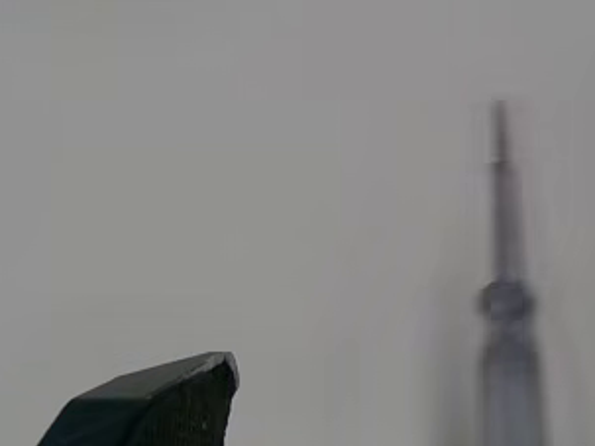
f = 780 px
Along the viewing direction, how far away is the surface at (421, 291)? -> 18.3 centimeters
Range to the surface at (489, 386)? -> 16.7 centimeters
What distance is there between the surface at (454, 250) and the surface at (489, 386)? -> 3.6 centimeters
